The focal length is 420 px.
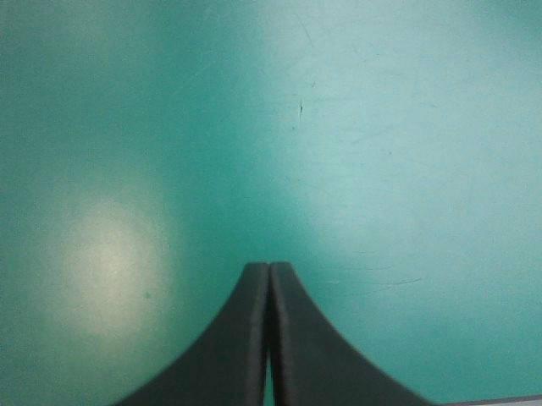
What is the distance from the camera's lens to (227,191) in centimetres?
23.6

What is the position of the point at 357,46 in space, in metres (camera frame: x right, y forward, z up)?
(0.051, 0.239, 0.078)

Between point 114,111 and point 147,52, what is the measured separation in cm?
4.0

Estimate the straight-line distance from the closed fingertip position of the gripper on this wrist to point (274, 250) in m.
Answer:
0.112

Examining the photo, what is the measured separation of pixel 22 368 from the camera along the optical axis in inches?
9.20

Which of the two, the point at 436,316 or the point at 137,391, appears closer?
the point at 137,391

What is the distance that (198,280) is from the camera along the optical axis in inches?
9.15

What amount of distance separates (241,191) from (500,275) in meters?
0.146

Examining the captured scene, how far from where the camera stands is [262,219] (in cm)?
23.3

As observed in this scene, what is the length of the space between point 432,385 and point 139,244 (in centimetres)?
17.4

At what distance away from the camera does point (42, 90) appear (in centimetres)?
24.7

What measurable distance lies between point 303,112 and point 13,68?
0.173 metres

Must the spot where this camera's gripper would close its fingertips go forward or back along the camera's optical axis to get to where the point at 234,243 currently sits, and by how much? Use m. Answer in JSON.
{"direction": "forward", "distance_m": 0.113}

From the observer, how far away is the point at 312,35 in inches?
9.49

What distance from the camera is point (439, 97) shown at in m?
0.235

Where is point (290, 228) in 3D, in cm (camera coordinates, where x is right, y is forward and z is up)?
(1.3, 23.2, -2.6)

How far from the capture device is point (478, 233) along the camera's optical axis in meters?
0.227

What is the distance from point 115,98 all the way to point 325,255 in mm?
150

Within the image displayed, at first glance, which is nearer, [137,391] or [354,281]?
[137,391]

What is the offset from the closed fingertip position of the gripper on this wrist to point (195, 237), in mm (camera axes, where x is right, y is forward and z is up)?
(-42, 115, 1)

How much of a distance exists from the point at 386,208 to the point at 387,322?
6.1 cm

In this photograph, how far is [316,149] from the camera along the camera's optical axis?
236 millimetres

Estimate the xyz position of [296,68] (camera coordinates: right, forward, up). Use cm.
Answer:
(1.7, 24.0, 6.5)

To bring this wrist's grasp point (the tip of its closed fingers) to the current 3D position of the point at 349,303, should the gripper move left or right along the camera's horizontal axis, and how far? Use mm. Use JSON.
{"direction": "right", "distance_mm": 43}
